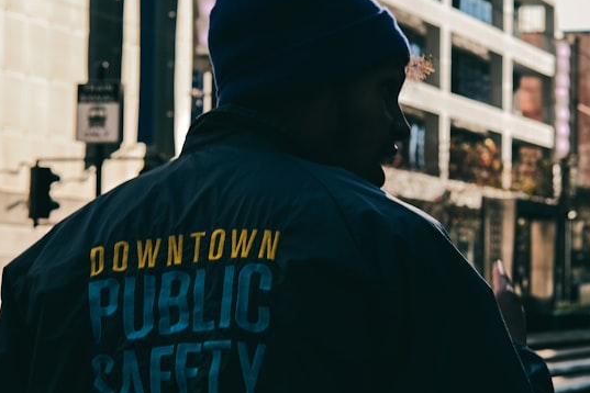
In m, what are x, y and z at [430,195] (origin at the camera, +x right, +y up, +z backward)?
(4.56, 0.02, -54.27)

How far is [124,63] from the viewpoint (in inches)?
1562

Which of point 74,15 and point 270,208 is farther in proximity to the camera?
point 74,15

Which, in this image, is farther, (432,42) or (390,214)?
(432,42)

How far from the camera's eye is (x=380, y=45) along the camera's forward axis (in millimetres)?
2129

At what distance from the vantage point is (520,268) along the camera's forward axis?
5077 centimetres

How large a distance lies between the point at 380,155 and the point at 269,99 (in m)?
0.17

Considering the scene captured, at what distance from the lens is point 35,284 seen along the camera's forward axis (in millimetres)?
2143

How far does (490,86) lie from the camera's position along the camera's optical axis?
63.2 meters

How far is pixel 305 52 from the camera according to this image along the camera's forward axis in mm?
2097

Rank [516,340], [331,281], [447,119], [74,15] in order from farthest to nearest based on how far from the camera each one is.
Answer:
[447,119] > [74,15] > [516,340] > [331,281]

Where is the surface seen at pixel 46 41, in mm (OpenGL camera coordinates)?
(-5658, 3548, -37166)

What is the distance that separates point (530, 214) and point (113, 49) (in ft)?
63.5

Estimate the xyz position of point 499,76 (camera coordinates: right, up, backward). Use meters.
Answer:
(8.03, 4.73, -63.04)

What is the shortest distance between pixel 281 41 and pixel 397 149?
0.93 ft

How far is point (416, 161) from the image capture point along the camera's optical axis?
2149 inches

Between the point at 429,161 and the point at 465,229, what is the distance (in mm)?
5475

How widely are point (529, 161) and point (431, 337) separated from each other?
59.6 m

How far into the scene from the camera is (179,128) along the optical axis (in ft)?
137

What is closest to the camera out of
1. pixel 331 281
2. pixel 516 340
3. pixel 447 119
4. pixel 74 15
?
pixel 331 281

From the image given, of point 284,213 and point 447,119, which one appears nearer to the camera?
point 284,213

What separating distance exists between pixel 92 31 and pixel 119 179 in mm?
3949

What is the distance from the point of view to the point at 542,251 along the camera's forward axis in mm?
52500
